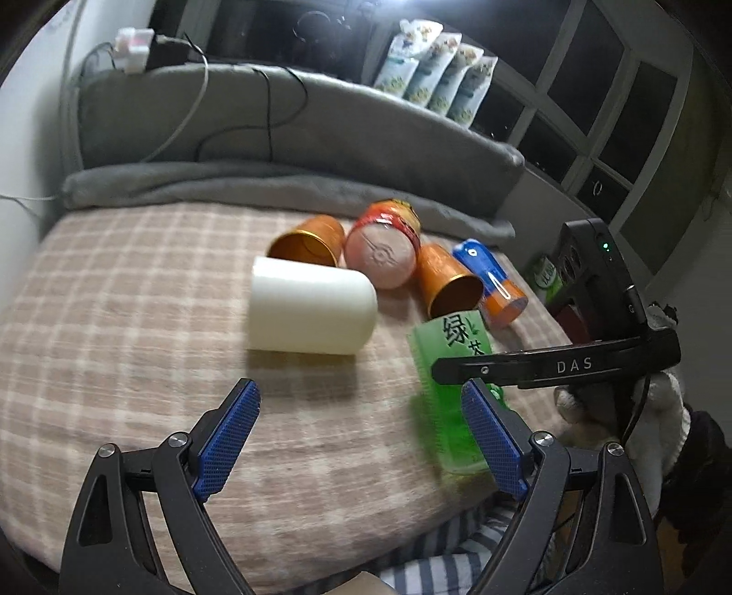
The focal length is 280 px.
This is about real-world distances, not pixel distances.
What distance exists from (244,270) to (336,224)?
111 mm

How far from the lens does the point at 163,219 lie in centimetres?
28.8

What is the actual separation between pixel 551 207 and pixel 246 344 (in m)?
0.754

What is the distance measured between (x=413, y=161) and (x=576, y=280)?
35.9 centimetres

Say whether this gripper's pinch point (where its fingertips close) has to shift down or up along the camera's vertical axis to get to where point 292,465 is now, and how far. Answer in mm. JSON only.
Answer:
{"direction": "down", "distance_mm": 75}

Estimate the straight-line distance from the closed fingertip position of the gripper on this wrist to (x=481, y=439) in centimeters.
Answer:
6.3

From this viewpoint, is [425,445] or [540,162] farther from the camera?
[540,162]

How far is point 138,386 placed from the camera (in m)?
0.158

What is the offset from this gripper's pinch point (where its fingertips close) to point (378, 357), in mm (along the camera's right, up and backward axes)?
(17, -14, -128)

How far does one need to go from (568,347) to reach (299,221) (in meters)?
0.354

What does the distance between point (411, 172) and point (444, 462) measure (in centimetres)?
43.8

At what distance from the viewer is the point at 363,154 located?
1.319ft

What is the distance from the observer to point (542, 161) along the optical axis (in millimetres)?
1316

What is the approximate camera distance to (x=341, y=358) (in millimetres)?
244

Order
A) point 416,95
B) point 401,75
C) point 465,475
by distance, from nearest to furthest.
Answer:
point 465,475
point 401,75
point 416,95

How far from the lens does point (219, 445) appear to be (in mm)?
73

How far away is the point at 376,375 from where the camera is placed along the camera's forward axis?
24.4cm

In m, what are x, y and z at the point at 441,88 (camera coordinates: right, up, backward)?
(0.182, 0.490, -0.480)

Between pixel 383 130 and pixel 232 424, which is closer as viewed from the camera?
pixel 232 424

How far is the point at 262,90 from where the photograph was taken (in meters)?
0.283

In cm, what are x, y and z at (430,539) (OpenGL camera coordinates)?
(5.1, -17.4, -15.0)

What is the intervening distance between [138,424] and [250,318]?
120 mm

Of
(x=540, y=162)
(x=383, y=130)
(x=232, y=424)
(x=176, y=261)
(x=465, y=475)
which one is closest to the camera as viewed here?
(x=232, y=424)

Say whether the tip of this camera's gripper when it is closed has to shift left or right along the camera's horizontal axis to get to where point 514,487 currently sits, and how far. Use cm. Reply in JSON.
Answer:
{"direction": "right", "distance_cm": 4.4}

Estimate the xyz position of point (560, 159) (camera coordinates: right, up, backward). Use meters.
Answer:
(1.306, 0.946, -1.314)

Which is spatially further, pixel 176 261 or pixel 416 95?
pixel 416 95

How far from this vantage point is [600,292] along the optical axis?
0.402 feet
